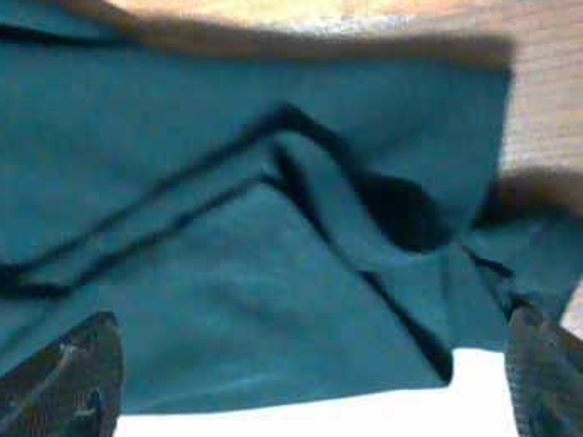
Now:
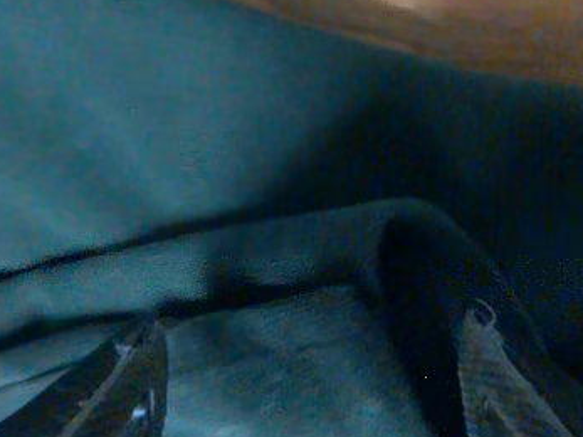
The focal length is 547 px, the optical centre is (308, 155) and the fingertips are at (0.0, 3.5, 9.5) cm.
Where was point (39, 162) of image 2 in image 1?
[80, 165]
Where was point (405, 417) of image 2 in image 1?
[307, 233]
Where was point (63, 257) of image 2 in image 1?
[109, 218]
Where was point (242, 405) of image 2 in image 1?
[226, 254]
